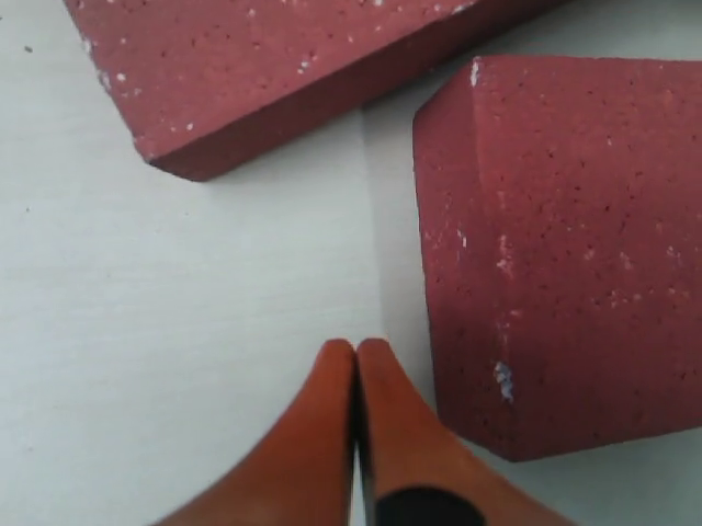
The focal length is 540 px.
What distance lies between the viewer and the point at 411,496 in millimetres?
63

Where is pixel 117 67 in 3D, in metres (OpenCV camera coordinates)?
(-0.057, -0.042, 0.133)

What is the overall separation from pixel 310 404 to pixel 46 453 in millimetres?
118

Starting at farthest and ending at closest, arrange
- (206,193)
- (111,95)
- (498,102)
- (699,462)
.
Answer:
(699,462) → (206,193) → (498,102) → (111,95)

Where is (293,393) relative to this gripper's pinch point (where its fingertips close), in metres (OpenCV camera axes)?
(-0.021, 0.021, 0.064)

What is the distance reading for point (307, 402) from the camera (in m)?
0.088

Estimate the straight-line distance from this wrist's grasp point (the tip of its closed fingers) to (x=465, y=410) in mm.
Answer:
67

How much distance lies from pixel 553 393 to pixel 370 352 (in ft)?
0.236

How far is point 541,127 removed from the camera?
157 mm

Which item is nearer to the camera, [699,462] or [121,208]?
[121,208]

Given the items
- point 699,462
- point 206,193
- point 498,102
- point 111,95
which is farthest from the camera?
point 699,462

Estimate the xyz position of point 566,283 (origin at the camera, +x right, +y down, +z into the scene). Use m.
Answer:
(0.061, 0.013, 0.153)

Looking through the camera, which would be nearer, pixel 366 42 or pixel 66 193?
pixel 366 42

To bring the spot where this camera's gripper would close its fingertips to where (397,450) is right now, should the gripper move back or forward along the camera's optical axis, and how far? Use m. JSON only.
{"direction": "back", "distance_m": 0.045}

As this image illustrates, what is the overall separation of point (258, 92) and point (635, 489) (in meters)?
0.207

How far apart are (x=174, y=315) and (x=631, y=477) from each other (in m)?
0.185

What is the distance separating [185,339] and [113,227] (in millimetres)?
43

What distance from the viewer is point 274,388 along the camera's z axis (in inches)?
7.17

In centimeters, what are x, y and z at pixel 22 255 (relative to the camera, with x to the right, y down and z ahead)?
(-10.0, 0.5, 16.7)

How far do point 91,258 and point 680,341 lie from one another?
0.597ft

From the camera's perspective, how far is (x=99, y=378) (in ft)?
0.551

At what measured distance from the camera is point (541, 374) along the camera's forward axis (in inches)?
5.93

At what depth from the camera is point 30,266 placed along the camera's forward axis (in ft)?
0.547

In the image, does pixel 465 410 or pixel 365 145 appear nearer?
pixel 465 410

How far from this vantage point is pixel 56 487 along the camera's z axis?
161 millimetres

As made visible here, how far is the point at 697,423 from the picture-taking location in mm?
164

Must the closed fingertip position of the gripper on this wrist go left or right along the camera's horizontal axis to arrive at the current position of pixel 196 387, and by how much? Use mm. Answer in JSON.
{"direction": "left", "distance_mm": 51}
